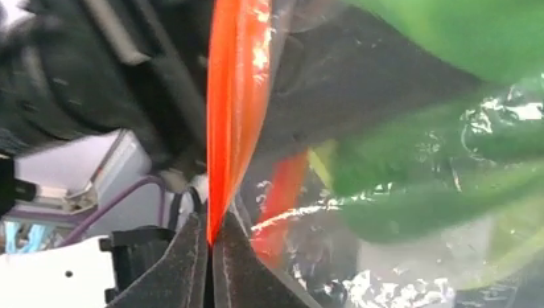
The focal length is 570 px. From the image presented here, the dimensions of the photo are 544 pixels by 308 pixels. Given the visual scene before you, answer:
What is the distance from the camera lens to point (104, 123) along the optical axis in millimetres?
212

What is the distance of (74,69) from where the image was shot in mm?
200

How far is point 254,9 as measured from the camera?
16.9 cm

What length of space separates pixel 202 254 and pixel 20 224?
0.775 meters

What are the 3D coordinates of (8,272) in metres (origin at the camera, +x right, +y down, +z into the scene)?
(-0.215, 0.097, 0.450)

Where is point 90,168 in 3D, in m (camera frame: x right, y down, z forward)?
(-0.270, 0.021, 0.830)

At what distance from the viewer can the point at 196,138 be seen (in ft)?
0.651

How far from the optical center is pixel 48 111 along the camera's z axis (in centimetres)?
21.4

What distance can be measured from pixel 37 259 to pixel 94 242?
1.92 inches

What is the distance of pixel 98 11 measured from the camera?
0.590ft

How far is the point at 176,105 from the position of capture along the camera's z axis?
196mm

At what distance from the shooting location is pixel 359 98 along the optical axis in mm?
191

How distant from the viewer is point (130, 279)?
0.484 m

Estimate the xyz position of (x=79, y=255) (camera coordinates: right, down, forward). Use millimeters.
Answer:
(-165, 87, 477)
